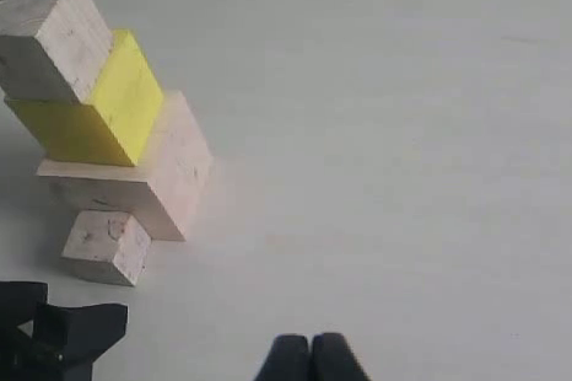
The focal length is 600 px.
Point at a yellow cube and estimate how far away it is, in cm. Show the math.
Pixel: (101, 130)
Endpoints: (44, 148), (155, 79)
Span in pixels = √((155 − 44)² + (148 − 79)²) = 131 px
Physical span ≈ 8.2 cm
Distance = focal length × physical span ÷ span in pixels = 600 × 8.2 ÷ 131 = 37.6 cm
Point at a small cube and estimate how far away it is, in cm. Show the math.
Pixel: (106, 247)
Endpoints: (70, 235), (144, 258)
Span in pixels = √((144 − 70)² + (258 − 235)²) = 77 px
Physical span ≈ 5.3 cm
Distance = focal length × physical span ÷ span in pixels = 600 × 5.3 ÷ 77 = 41.3 cm
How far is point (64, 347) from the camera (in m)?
0.31
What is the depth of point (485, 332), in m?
0.37
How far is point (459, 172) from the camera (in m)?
0.44
